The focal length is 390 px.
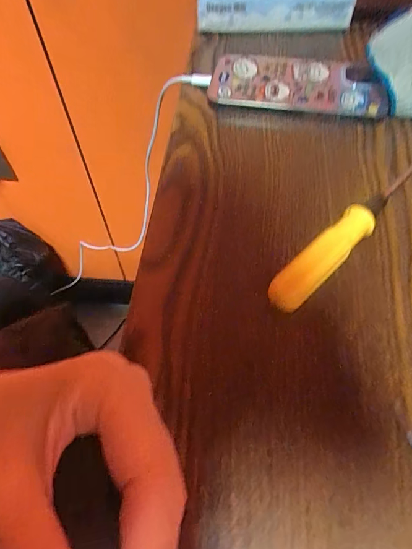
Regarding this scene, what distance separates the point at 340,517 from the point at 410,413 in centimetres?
6.0

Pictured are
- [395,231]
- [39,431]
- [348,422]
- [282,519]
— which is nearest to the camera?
[39,431]

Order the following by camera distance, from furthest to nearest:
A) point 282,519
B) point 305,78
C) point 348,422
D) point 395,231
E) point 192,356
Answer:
point 305,78 > point 395,231 > point 192,356 > point 348,422 > point 282,519

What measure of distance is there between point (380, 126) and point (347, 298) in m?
0.16

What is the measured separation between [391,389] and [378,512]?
2.20 inches

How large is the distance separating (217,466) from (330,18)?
0.39 m

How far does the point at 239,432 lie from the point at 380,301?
11.1cm

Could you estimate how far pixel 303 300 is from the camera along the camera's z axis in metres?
0.22

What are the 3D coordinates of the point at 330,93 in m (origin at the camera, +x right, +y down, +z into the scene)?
(0.098, -0.142, 0.308)

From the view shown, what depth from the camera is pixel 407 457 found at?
0.586 ft

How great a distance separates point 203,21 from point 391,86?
0.589 ft

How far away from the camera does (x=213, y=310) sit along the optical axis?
0.22 meters

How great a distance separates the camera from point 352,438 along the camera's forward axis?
0.599 ft

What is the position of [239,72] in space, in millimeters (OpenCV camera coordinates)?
(28, -166, 322)

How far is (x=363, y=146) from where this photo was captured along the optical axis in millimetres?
295

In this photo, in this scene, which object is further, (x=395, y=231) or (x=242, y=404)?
(x=395, y=231)

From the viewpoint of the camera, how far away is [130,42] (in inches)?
20.95

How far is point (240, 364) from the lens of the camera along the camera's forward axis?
0.655ft

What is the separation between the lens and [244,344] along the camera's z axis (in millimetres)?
206

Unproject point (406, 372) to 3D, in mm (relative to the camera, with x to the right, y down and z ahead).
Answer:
(103, 51, 199)

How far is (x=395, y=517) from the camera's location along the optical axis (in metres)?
0.17

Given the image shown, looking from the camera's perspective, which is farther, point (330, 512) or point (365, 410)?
point (365, 410)

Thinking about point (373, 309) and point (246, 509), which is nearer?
point (246, 509)
